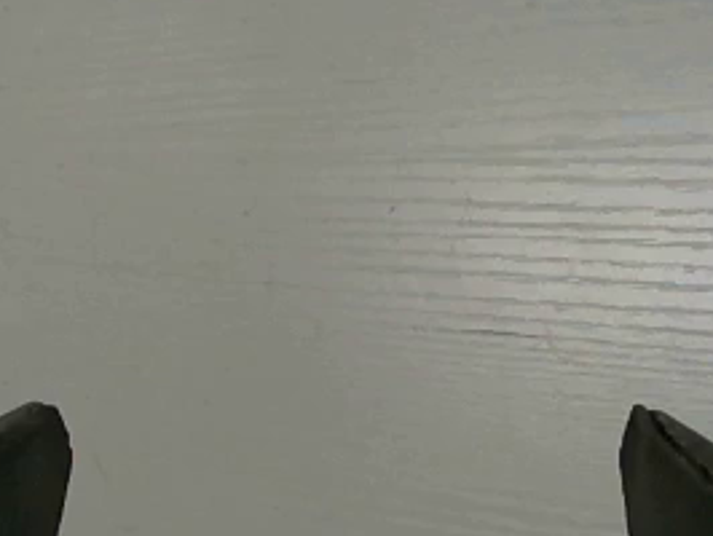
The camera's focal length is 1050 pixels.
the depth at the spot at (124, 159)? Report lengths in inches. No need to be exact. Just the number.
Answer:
12
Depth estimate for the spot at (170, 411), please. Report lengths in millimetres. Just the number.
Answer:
269
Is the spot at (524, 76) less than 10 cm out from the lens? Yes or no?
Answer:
no
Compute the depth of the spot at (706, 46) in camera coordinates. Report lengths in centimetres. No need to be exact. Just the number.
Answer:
23
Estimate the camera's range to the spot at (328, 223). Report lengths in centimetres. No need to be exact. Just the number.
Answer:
26
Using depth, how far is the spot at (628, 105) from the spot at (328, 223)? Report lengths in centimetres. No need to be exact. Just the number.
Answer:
8
